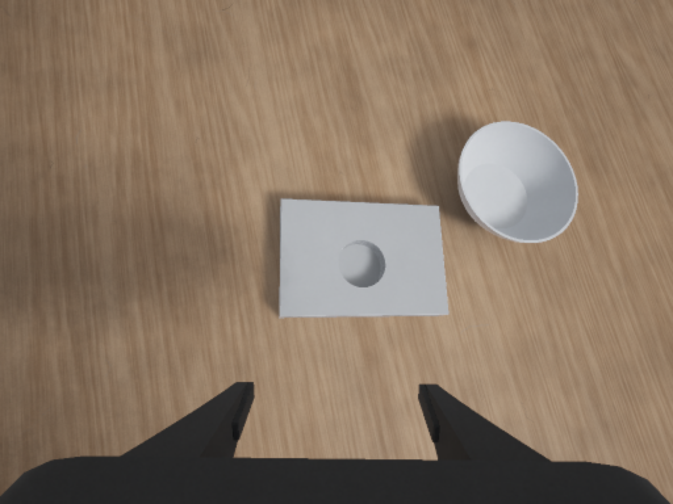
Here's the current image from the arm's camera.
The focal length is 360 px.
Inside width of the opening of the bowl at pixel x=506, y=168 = 8 cm
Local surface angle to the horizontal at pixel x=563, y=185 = 65 deg
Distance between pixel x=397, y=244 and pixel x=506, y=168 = 11 cm
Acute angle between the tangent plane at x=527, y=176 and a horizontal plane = 49 deg
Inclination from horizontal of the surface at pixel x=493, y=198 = 0 deg
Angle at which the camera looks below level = 73 deg
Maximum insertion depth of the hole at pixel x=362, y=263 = 1 cm
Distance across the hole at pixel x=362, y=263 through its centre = 3 cm
